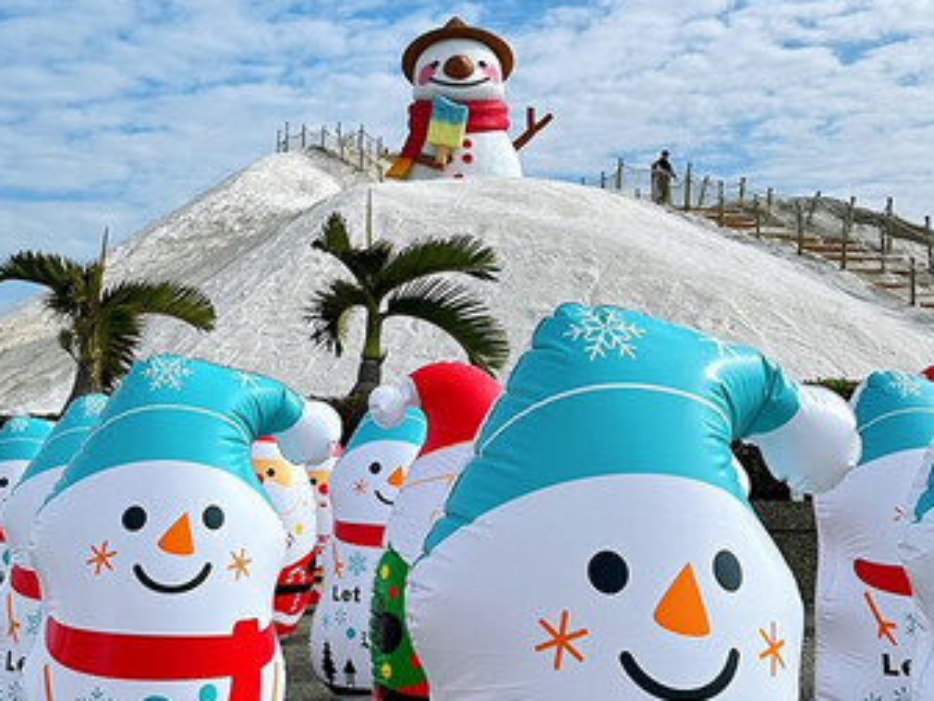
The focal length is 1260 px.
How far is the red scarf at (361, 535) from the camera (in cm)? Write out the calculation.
Edge pixels: (333, 531), (383, 534)
Real size ~ 30.8 cm
Size in pixels = sqrt((383 - 333)**2 + (534 - 531)**2) = 50 px
Depth = focal length * real size / size in pixels = 1260 * 30.8 / 50 = 776.2 cm
